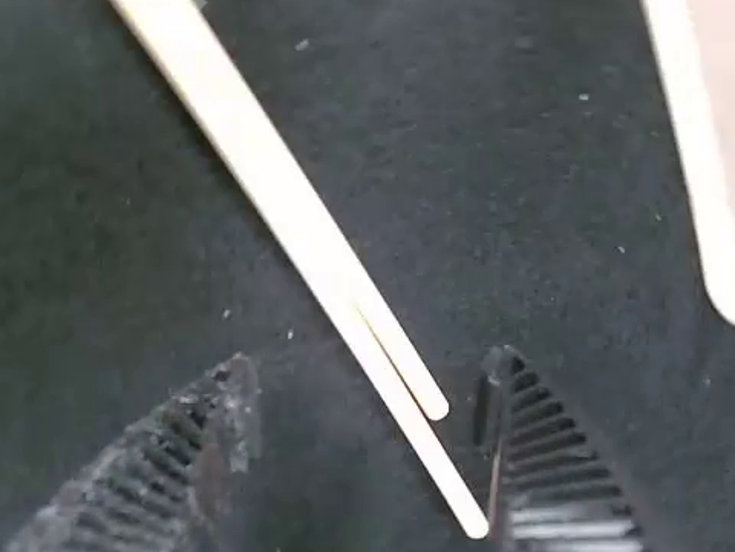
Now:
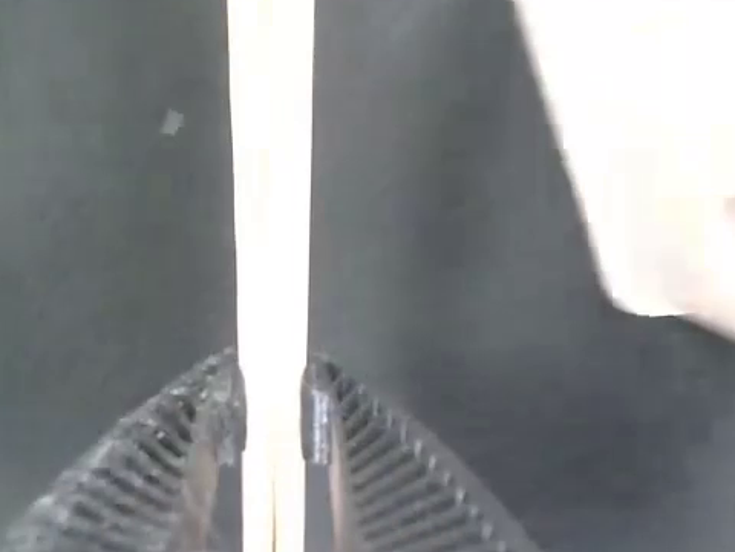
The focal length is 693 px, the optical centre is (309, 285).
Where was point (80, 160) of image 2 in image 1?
[81, 39]
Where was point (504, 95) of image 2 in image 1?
[609, 53]
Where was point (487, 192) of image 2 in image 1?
[579, 166]
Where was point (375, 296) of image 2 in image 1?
[435, 278]
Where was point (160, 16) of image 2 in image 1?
out of view
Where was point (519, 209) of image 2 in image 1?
[612, 193]
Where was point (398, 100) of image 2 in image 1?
[491, 36]
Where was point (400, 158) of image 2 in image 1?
[484, 108]
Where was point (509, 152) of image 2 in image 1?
[607, 122]
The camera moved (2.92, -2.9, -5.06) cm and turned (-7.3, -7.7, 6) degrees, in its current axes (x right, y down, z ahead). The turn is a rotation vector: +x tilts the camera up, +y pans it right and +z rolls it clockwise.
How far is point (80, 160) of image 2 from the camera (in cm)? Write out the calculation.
In image 1: (81, 39)
Lens distortion: small
With the camera's turn undone = (81, 39) rotated by (7.3, 7.7, -6) degrees = (142, -33)
Parallax in y = -33 − 160 = -193 px
Pixels from centre = -33 − 285 = -318 px
Depth = (focal length × move down − pixels from centre × move ahead) ÷ parallax = (693 × (-2.9) − (-318) × (-5.06)) ÷ (-193) = (-2009.7 − 1609.08) ÷ (-193) = -3618.78 ÷ (-193) = 18.8 cm
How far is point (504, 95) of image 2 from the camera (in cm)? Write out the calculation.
In image 1: (609, 53)
Lens distortion: small
With the camera's turn undone = (609, 53) rotated by (7.3, 7.7, -6) degrees = (714, -112)
Parallax in x = 714 − 504 = 210 px
Pixels from centre = 714 − 309 = 405 px
Depth = (focal length × move right − pixels from centre × move ahead) ÷ parallax = (693 × 2.92 − 405 × (-5.06)) ÷ 210 = (2023.56 − (-2049.3)) ÷ 210 = 4072.86 ÷ 210 = 19.4 cm
